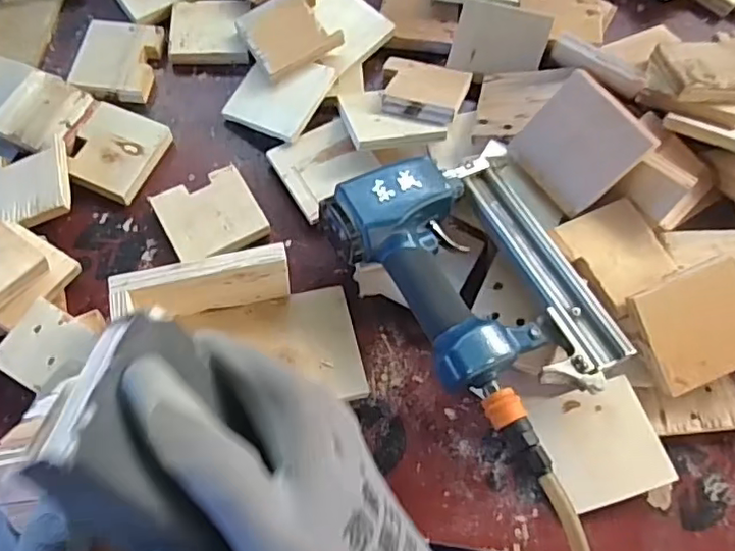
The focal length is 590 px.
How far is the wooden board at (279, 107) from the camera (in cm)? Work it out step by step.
Opposite edges: (223, 116), (334, 71)
True size ≈ 12.4 cm
Size in pixels = √((334 - 223)² + (116 - 71)²) = 120 px
Depth = focal length · true size / size in pixels = 590 · 12.4 / 120 = 61.0 cm
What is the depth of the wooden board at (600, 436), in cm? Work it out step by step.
Opposite edges: (528, 380), (594, 512)
True size ≈ 12.1 cm
Size in pixels = √((594 - 528)² + (512 - 380)²) = 148 px
Depth = focal length · true size / size in pixels = 590 · 12.1 / 148 = 48.2 cm
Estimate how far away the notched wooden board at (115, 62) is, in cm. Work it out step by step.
Opposite edges: (128, 22), (106, 99)
True size ≈ 8.9 cm
Size in pixels = √((128 - 106)² + (99 - 22)²) = 80 px
Depth = focal length · true size / size in pixels = 590 · 8.9 / 80 = 65.6 cm
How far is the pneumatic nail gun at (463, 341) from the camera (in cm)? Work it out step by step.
Opposite edges: (425, 155), (597, 389)
True size ≈ 23.8 cm
Size in pixels = √((597 - 425)² + (389 - 155)²) = 290 px
Depth = focal length · true size / size in pixels = 590 · 23.8 / 290 = 48.4 cm
